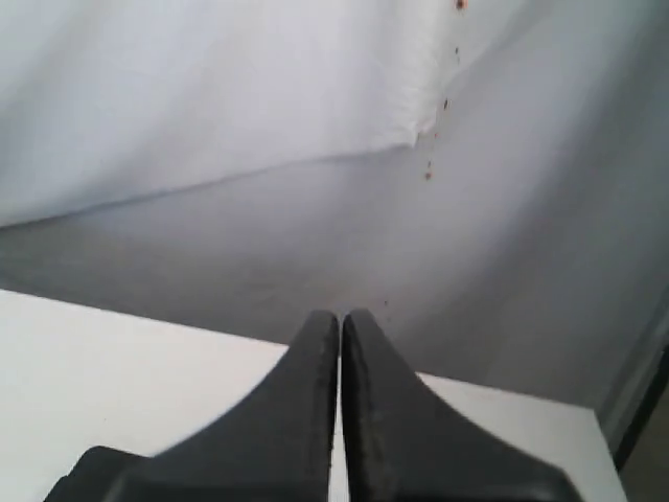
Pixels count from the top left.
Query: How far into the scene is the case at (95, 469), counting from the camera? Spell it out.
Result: Forty-two centimetres.
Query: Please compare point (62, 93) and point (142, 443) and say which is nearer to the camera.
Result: Point (142, 443).
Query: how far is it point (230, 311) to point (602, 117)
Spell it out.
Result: Seventy-two centimetres.
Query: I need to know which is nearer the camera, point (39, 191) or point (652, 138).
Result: Point (652, 138).
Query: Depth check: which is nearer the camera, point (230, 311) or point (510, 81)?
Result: Point (510, 81).
